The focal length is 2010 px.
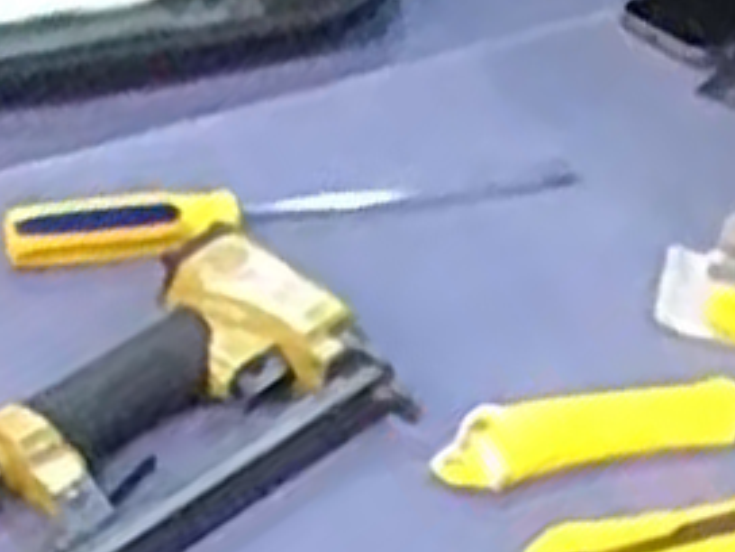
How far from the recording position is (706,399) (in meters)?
0.892

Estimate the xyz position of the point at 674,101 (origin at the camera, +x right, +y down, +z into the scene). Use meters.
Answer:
(0.180, -0.102, 1.191)

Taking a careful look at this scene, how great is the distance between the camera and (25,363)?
104.5 cm

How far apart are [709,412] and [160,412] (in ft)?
0.794

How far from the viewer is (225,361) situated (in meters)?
0.901

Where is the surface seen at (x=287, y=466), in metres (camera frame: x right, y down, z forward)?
(-0.034, 0.082, 0.864)

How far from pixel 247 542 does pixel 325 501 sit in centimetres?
4.1

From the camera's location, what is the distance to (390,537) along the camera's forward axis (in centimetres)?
84.1

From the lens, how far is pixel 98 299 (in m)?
1.032

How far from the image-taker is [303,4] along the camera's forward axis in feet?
4.007

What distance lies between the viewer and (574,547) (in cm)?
81.4

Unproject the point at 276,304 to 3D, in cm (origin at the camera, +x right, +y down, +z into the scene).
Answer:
(-4.2, 1.3, 92.3)

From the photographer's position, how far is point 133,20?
1.188m

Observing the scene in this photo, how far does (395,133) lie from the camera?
1232 millimetres

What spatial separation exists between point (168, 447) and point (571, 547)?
18.5cm

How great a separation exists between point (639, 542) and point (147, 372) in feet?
0.760

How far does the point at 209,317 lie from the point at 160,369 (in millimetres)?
33
